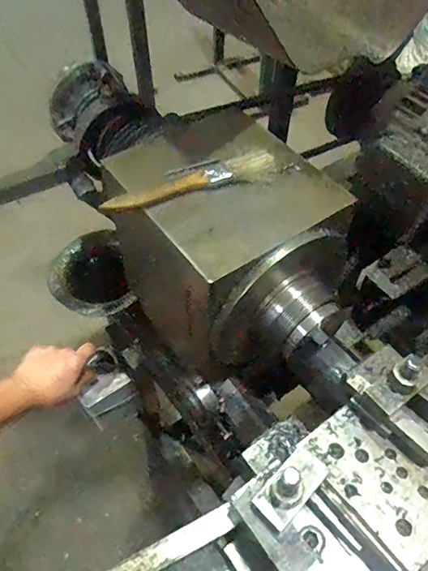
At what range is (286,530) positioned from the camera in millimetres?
301

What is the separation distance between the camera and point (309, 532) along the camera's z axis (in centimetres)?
32.8

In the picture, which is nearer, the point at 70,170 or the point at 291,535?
the point at 291,535

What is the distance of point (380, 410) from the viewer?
346mm

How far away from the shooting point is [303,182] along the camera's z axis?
394 millimetres

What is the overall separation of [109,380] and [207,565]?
36.8 cm

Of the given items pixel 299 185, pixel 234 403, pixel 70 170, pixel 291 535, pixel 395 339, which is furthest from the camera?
pixel 395 339

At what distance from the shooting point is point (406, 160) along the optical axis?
0.517m

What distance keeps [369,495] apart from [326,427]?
0.056 metres

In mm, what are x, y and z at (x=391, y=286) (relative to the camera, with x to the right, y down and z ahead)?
(235, 2, 602)

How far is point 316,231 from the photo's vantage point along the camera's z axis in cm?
36.7

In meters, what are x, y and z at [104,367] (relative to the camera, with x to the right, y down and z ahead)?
(-0.165, 0.124, 0.684)

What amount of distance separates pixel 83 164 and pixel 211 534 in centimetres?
42.1

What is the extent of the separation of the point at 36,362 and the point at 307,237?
0.404m

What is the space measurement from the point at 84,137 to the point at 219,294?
0.291 m

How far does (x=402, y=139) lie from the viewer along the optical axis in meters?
0.544

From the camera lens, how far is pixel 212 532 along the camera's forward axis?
1.128 feet

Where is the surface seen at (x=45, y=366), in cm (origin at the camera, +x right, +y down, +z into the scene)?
(-21.9, 10.5, 59.2)

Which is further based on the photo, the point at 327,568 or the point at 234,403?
the point at 234,403

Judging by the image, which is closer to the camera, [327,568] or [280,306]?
[327,568]

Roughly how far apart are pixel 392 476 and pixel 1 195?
489 millimetres

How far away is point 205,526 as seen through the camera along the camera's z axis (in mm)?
346

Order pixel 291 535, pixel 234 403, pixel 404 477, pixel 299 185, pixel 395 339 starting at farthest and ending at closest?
pixel 395 339 > pixel 234 403 > pixel 299 185 > pixel 404 477 > pixel 291 535
